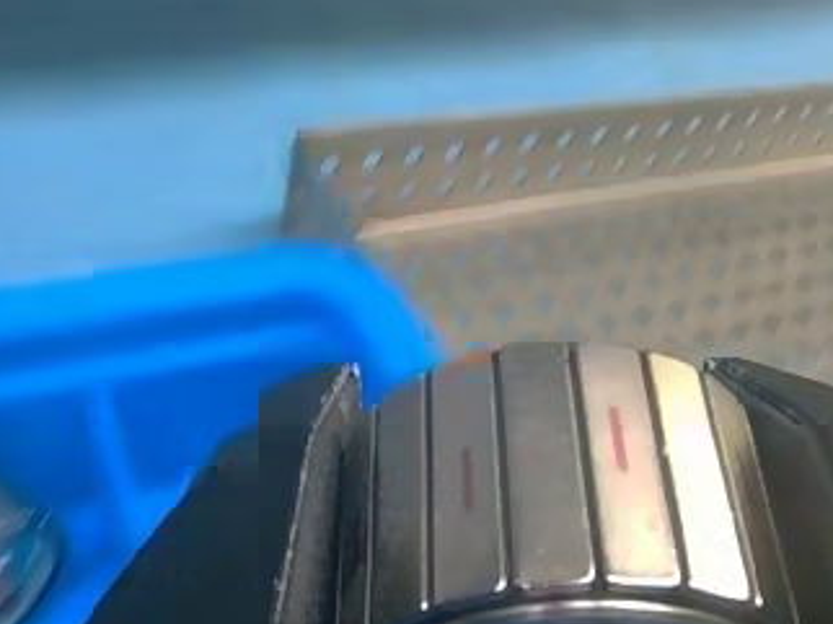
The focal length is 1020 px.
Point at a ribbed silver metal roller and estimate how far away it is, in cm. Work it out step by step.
Location: (570, 617)
Edges: (342, 573), (782, 573)
Apparent size = 782 - 342 = 440 px
True size ≈ 3.1 cm
Distance from the camera = focal length × true size / apparent size = 1020 × 3.1 / 440 = 7.2 cm
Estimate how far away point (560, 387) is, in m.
0.077
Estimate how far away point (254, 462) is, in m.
0.076
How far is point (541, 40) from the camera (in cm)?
44.8
